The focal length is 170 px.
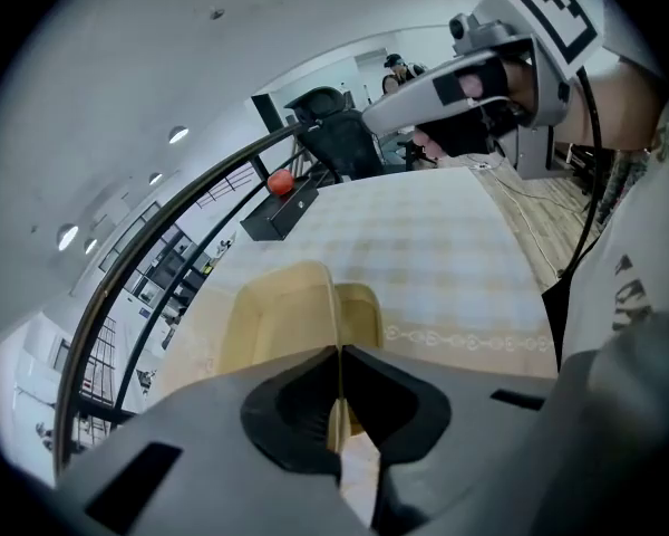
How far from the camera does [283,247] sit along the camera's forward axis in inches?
16.75

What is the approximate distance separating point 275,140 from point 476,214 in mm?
1218

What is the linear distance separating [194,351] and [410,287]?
0.47 meters

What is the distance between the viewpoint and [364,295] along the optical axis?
0.23 m

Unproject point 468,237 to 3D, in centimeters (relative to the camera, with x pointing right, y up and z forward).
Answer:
(23.4, 5.2, 24.5)

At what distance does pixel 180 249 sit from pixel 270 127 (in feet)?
18.21

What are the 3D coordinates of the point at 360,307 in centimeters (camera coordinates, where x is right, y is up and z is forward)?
(3.7, -5.6, 23.2)

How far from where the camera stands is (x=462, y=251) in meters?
0.24

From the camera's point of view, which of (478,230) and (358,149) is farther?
(358,149)

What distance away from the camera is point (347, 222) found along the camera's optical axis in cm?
39.4

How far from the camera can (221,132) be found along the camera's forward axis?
3.24 m

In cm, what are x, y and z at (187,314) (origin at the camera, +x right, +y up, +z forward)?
(-43.8, -14.1, 40.5)

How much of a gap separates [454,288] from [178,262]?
7.99 m

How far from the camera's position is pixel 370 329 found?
21.2 centimetres

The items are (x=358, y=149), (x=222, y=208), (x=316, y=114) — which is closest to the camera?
(x=316, y=114)

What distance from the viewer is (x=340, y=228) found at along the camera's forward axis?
38.9 cm

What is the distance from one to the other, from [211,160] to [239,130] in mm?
1548

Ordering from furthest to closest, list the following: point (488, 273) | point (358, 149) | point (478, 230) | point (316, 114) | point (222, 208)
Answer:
point (222, 208)
point (358, 149)
point (316, 114)
point (478, 230)
point (488, 273)

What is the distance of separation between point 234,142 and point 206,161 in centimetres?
141.9

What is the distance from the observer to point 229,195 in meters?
4.77

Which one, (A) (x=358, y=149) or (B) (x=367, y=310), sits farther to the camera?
(A) (x=358, y=149)

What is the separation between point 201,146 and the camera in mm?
3586

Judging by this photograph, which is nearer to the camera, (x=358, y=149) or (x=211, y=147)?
(x=358, y=149)
